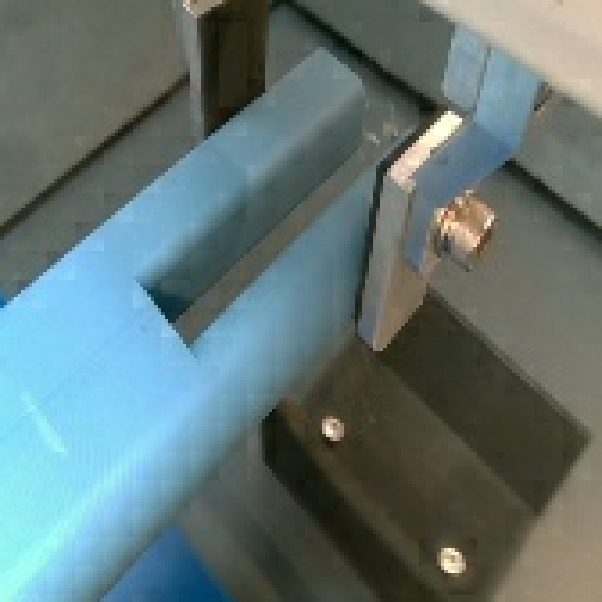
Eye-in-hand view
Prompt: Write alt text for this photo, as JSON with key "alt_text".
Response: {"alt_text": "Close-up of a blue slotted part beside a metal plate with a bolt, above a dark bracket with two screws."}

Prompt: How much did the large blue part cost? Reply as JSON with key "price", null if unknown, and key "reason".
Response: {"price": null, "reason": "The photo can't show what the part cost."}

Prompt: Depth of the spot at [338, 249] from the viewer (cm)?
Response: 13.8cm

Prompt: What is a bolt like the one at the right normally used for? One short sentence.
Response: It is used to fasten parts together.

